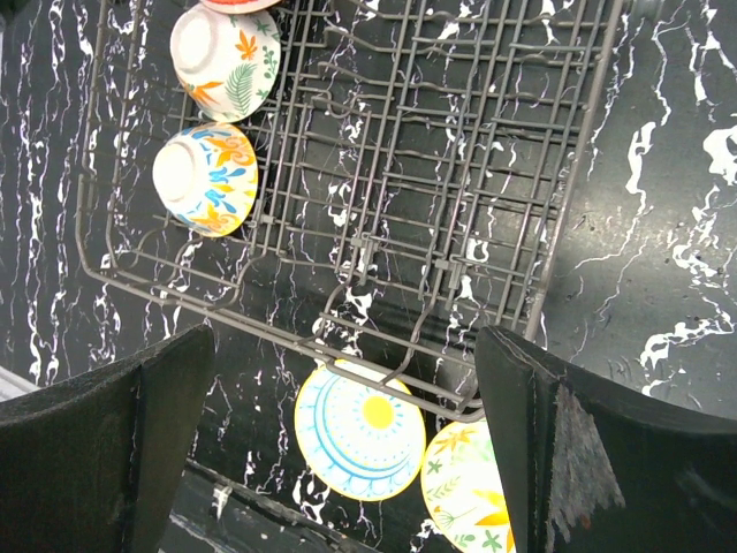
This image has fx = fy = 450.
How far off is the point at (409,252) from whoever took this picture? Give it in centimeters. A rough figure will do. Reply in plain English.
That's 41 cm.
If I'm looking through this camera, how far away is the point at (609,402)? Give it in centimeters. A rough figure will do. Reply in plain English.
Estimated at 8 cm.
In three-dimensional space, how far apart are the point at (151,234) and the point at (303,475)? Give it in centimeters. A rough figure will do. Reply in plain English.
Roughly 33 cm in a straight line.
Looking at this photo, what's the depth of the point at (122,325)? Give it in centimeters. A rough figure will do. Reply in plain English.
The depth is 57 cm.
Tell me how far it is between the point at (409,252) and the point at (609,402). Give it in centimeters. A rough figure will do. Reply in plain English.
About 33 cm.
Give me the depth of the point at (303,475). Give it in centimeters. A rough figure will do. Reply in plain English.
That's 47 cm.
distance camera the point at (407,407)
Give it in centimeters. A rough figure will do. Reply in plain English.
Approximately 40 cm.
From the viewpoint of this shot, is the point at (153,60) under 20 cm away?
no
